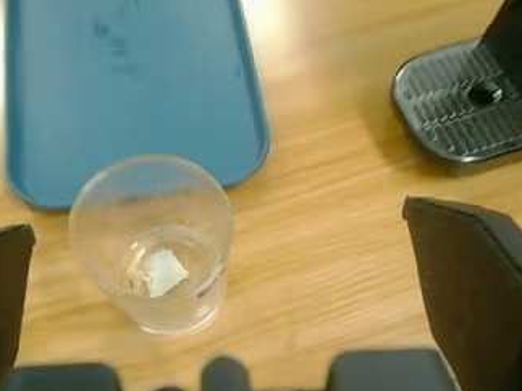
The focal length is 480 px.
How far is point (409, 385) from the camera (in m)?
0.054
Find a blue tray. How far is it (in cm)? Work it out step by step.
Location: (128, 54)
Endpoints: (7, 82), (249, 48)
Span in the image = sqrt((249 - 7)^2 + (82 - 48)^2) = 244 px
True span: about 17.2 cm
Depth = focal length * true span / span in the image = 480 * 17.2 / 244 = 33.8 cm
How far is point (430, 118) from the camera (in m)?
0.295
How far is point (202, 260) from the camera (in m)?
0.291
